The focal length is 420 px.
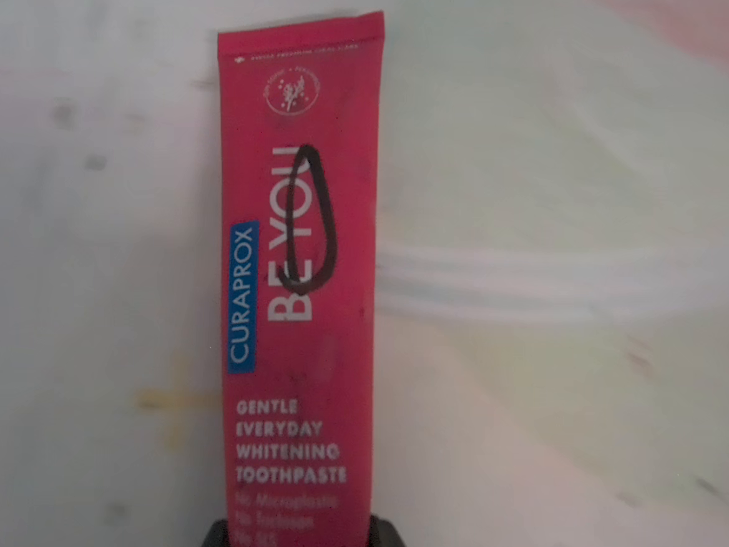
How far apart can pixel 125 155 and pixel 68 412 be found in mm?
67

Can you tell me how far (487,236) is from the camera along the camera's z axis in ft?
0.412

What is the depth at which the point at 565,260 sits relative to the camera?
129 mm

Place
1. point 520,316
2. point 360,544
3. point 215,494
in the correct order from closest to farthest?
point 360,544 → point 215,494 → point 520,316

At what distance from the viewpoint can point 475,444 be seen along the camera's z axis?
0.116m

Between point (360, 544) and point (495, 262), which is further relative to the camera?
point (495, 262)

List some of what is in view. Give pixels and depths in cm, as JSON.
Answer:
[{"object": "red toothpaste tube", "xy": [298, 342], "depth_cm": 8.5}]

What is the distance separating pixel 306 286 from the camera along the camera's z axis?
8.7cm

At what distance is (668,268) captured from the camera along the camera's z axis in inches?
5.27

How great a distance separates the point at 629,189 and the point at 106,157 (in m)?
0.152

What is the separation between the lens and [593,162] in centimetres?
13.5

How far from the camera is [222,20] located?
122mm

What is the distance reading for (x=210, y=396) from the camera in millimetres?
106

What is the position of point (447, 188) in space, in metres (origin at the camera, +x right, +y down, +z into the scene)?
(0.023, -0.023, 0.126)

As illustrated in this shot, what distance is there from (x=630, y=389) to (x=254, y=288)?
0.106 meters

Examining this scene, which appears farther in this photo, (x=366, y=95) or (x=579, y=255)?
(x=579, y=255)

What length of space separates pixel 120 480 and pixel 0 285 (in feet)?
0.195

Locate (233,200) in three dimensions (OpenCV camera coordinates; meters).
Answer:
(-0.030, -0.015, 0.091)
